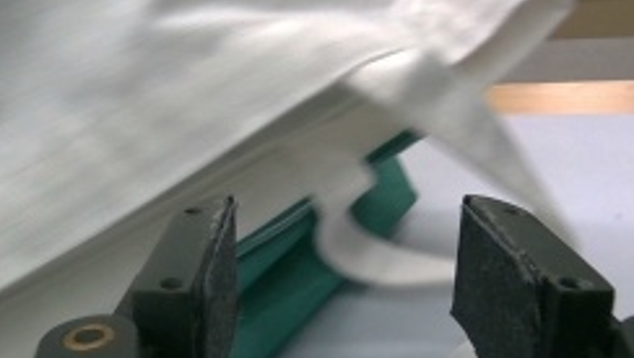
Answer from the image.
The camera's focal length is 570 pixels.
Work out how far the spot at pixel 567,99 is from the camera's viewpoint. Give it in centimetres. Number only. 44.6
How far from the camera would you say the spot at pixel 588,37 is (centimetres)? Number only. 143.2
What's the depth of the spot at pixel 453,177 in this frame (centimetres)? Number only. 34.5
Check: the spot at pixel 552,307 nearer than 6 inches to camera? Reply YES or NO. YES
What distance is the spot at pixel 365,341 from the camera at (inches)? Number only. 9.7
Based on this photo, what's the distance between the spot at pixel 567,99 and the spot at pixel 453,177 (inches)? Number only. 6.4
